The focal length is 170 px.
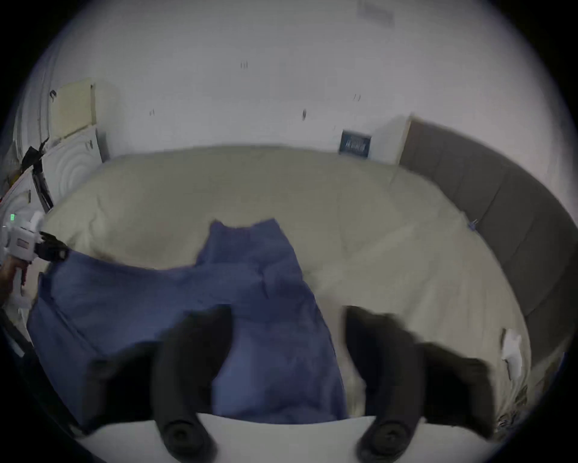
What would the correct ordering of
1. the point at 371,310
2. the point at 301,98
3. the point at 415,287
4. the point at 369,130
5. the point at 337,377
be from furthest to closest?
the point at 369,130
the point at 301,98
the point at 415,287
the point at 371,310
the point at 337,377

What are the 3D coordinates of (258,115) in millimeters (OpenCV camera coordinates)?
(-165, -617, 768)

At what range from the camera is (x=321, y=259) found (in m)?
0.244

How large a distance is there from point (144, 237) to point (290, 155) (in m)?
0.583

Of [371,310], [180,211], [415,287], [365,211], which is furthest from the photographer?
[365,211]

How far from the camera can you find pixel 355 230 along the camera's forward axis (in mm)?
299

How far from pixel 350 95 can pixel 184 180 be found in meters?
0.880

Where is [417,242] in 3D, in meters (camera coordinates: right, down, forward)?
(0.254, 0.021, 0.278)

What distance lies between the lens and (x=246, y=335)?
0.162 m

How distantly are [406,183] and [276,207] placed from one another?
505 mm

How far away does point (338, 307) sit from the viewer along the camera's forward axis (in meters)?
0.190

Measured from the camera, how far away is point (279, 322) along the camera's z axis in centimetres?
17.5

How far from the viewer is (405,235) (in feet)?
0.960

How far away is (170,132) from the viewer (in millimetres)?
784

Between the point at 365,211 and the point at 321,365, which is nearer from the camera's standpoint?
the point at 321,365

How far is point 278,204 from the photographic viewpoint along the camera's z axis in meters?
0.348

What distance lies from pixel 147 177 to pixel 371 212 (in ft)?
2.254

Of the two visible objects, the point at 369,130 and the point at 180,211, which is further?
the point at 369,130

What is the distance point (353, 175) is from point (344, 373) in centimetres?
52.5

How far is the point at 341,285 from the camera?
0.701ft

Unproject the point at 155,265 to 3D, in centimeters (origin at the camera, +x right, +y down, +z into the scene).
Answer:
(-20.1, 5.1, 20.4)

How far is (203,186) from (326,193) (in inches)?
12.26

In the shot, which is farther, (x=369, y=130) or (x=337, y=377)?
(x=369, y=130)
